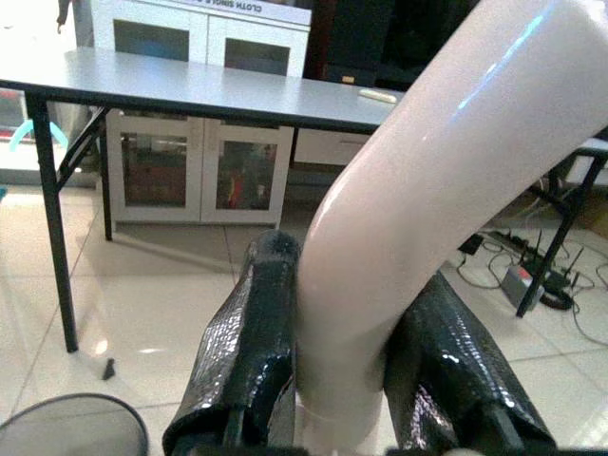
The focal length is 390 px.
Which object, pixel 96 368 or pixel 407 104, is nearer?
pixel 407 104

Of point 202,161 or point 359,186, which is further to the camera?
point 202,161

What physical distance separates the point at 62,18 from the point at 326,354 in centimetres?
163.5

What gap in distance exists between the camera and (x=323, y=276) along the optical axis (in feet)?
0.21

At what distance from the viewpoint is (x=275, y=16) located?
1170 millimetres

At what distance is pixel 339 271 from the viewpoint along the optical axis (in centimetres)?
6.3

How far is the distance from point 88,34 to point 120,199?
582 millimetres

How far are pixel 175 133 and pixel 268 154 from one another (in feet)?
1.04

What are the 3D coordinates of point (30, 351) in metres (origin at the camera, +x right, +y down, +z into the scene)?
(-0.628, 0.301, 0.892)

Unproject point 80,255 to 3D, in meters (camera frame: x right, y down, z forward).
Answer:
(-0.695, 0.102, 1.205)

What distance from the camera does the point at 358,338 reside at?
2.67 inches

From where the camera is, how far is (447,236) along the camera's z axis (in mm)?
60

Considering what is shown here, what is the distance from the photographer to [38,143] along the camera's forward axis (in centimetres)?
70.8

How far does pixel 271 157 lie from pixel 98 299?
708 mm

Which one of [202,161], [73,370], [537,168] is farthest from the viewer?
[202,161]

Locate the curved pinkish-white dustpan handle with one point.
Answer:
[446, 162]

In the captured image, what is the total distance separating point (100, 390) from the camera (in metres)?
0.84

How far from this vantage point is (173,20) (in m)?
1.10
